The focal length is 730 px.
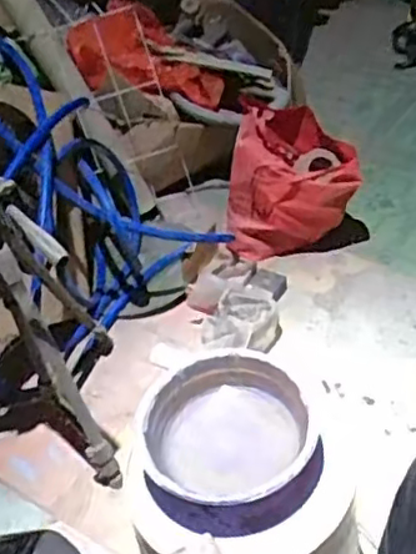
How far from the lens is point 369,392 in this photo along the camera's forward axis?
4.270 feet

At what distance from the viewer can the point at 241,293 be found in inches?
55.64

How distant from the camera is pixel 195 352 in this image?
1374mm

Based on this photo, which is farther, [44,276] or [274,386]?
[44,276]

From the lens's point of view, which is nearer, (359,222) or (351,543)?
(351,543)

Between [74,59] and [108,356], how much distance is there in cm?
63.1

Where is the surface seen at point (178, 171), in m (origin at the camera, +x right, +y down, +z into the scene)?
(-0.068, -0.243, 1.697)

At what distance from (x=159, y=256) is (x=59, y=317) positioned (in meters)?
0.282

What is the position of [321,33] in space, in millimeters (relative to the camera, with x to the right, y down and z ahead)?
(400, -861, 2554)

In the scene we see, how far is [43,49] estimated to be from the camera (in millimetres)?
1496

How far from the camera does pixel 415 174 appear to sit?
1.706 m

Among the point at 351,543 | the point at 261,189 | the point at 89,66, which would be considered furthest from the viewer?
the point at 89,66

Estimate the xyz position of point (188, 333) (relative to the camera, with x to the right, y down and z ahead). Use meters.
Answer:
(-0.038, 0.110, 1.429)

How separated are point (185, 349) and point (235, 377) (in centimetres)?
51.5

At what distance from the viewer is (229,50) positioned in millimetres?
1852

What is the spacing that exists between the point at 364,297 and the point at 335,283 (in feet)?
0.222

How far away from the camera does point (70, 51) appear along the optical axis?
1565mm

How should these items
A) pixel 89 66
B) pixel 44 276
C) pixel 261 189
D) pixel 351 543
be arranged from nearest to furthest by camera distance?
pixel 351 543 < pixel 44 276 < pixel 261 189 < pixel 89 66

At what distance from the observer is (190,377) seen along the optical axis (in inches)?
34.71

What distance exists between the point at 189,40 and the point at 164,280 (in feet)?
2.236

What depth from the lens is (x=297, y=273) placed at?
1520 millimetres

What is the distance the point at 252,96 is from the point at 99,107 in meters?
0.362

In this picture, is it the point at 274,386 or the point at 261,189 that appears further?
the point at 261,189
